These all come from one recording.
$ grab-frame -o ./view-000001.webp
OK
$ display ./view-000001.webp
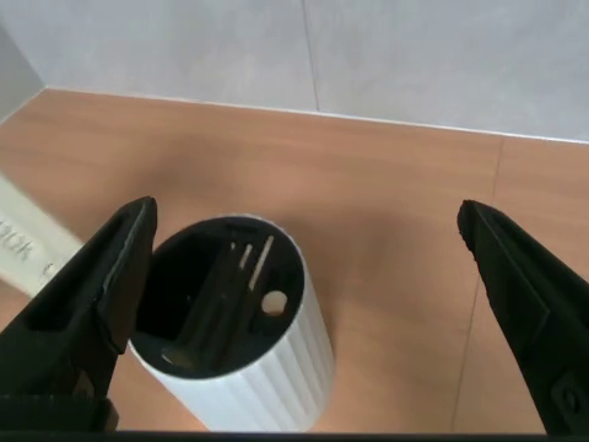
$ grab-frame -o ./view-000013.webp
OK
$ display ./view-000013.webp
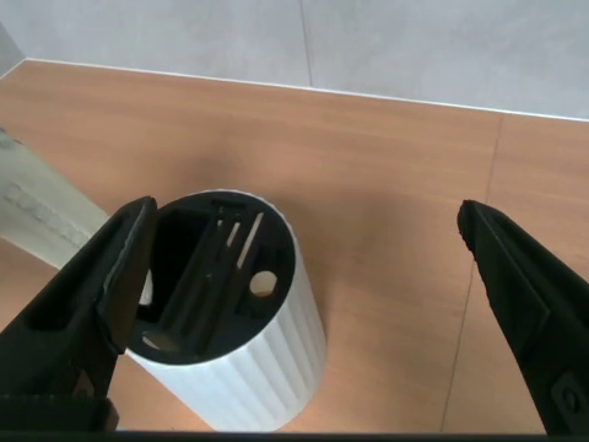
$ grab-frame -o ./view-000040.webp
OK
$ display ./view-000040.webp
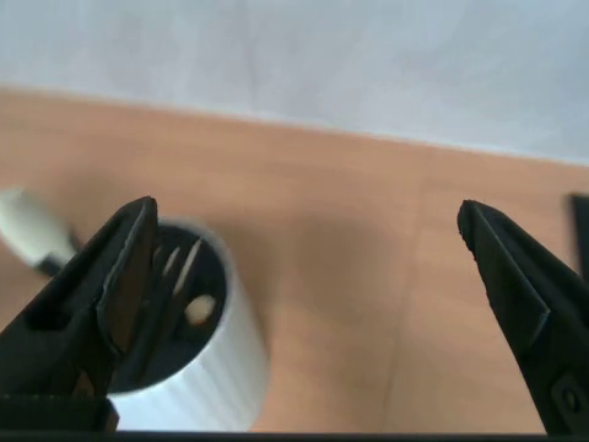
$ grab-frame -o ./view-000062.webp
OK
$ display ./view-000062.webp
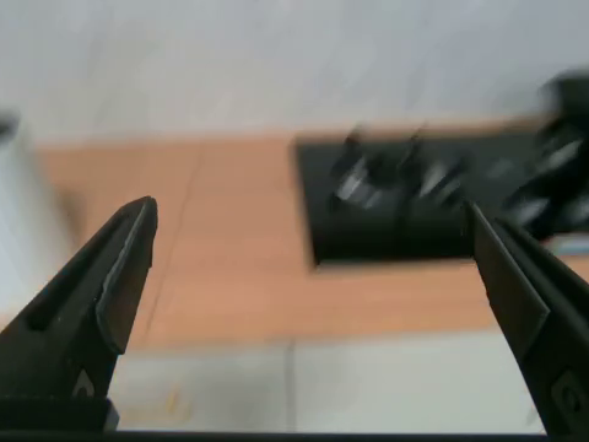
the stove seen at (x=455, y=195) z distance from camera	61 centimeters
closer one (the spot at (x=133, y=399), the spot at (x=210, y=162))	The spot at (x=133, y=399)
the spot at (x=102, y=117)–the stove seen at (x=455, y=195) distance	77 centimeters
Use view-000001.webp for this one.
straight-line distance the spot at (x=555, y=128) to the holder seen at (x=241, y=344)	56 centimeters
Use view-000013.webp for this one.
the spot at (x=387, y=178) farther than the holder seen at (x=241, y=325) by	34 centimeters
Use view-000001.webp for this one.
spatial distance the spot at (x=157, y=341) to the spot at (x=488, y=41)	54 centimeters
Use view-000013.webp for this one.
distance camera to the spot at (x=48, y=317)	8 centimeters
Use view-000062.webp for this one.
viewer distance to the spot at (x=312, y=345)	45 centimeters
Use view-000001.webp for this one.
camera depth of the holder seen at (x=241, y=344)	28 centimeters
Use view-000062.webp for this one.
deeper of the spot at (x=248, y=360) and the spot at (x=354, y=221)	The spot at (x=354, y=221)
